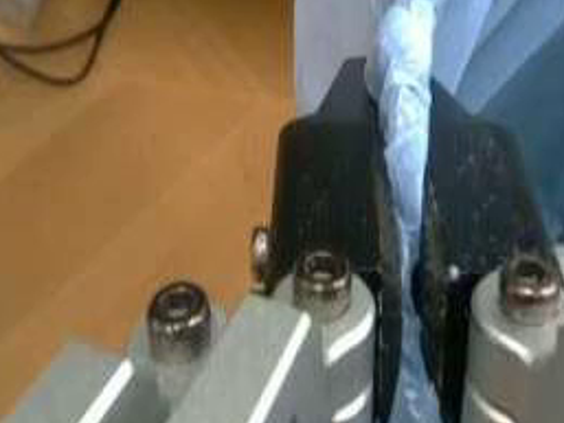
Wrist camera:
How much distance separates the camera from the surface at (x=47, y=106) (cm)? 87.9 centimeters
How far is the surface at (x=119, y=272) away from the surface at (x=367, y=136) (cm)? 74.7 centimeters
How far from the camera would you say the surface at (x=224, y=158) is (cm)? 90.0 centimeters
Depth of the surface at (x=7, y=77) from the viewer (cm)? 88.2 centimeters
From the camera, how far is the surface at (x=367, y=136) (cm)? 10.0 centimeters
